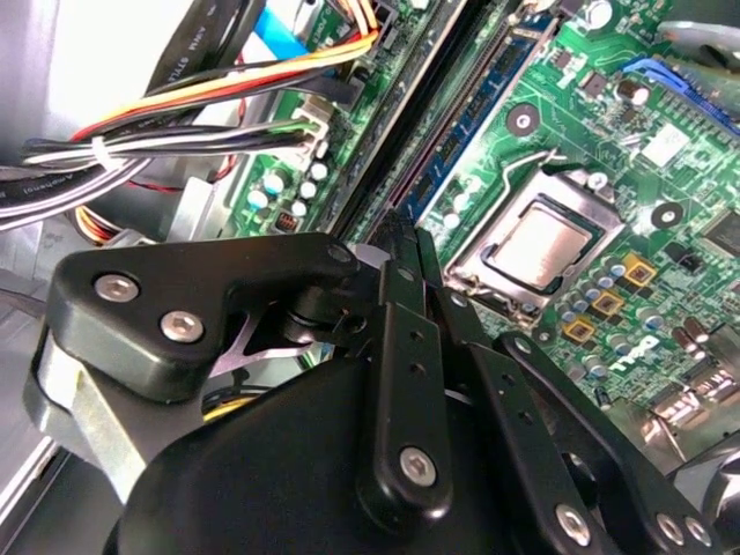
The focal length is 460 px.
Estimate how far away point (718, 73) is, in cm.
11.7
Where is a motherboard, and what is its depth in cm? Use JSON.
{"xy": [567, 168], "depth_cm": 17.4}
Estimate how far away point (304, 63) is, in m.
0.119
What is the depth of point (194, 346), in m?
0.073
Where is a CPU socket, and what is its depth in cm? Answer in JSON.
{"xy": [527, 251], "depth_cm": 19.0}
